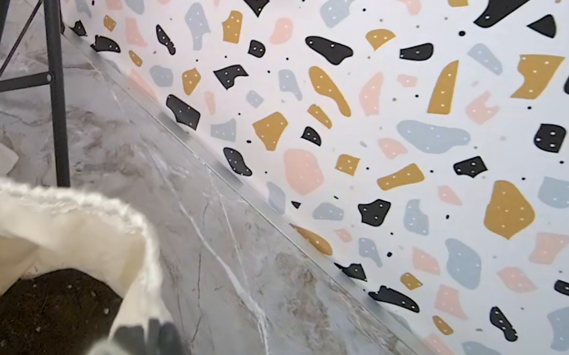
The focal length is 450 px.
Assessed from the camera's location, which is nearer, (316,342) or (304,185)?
(316,342)

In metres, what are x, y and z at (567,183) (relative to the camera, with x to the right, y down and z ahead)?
(0.257, -0.003, 0.545)

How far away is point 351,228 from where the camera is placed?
0.655m

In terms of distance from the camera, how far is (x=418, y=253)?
2.106ft

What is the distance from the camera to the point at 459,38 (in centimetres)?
49.7

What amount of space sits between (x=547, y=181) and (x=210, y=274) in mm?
347

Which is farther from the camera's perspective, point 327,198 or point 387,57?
point 327,198

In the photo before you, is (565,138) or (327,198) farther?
(327,198)

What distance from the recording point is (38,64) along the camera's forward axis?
52.7 cm

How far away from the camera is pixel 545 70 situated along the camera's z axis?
0.494 meters

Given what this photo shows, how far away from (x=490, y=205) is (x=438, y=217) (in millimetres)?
53

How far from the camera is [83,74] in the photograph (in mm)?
565

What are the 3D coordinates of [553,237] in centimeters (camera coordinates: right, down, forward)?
(25.6, 4.8, 57.9)

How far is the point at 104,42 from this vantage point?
0.621 m

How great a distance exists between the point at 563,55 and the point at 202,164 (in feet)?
1.254

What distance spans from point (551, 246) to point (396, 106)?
19.7cm

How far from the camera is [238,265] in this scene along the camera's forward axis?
22.04 inches

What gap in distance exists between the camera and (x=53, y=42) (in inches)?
13.68

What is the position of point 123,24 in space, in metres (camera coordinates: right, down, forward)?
(-0.225, -0.201, 0.596)

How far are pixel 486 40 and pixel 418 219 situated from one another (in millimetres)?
212

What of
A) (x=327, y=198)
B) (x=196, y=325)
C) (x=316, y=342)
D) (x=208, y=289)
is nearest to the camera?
(x=196, y=325)

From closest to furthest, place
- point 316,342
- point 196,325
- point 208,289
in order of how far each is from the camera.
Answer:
1. point 196,325
2. point 208,289
3. point 316,342

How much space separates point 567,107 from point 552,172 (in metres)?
0.066
